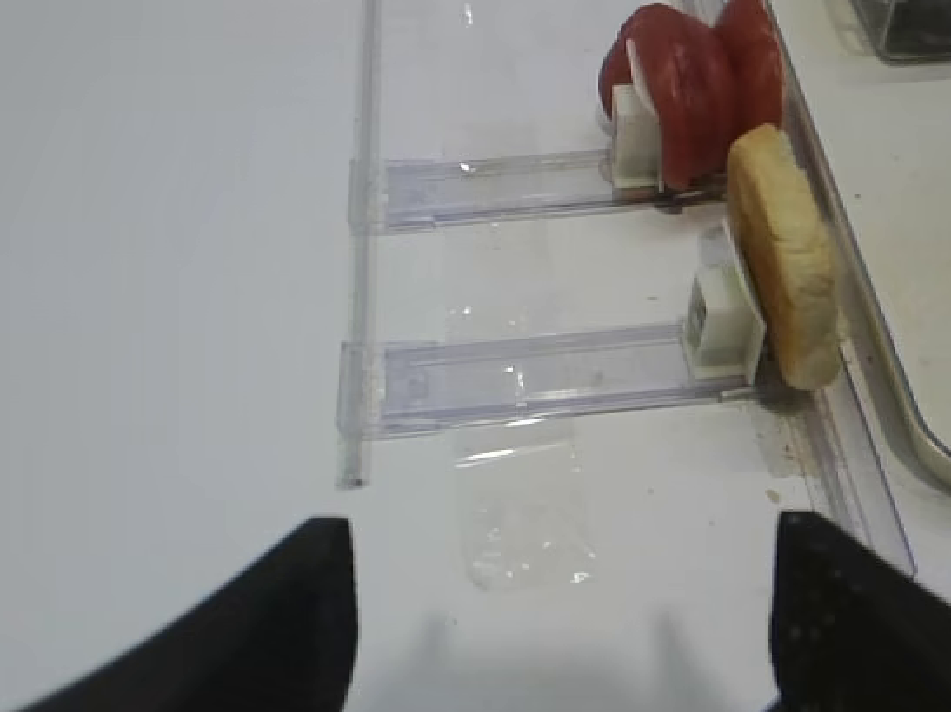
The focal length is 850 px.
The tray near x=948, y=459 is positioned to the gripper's right.
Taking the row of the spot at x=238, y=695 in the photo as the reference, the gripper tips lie above it.
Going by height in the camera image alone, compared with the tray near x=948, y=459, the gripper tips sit lower.
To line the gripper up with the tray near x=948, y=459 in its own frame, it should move 5 inches to the right and 2 inches down.
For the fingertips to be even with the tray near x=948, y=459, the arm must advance 6 inches.
